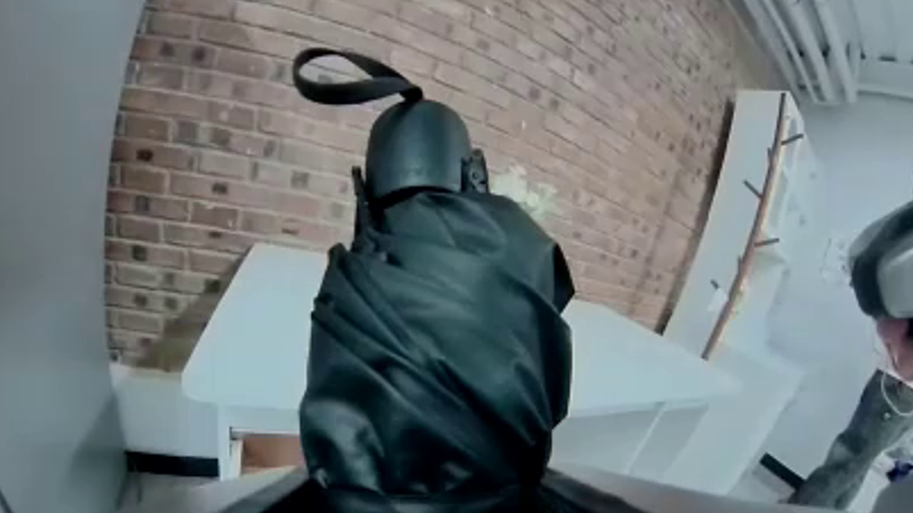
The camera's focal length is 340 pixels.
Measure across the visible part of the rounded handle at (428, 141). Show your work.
True span ≈ 3.3 cm
Edges: (367, 148), (469, 137)
Span in the image = √((469 - 367)² + (148 - 137)²) = 103 px
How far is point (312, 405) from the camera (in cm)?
7.2
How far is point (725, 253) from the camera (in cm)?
116.4
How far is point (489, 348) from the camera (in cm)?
7.0
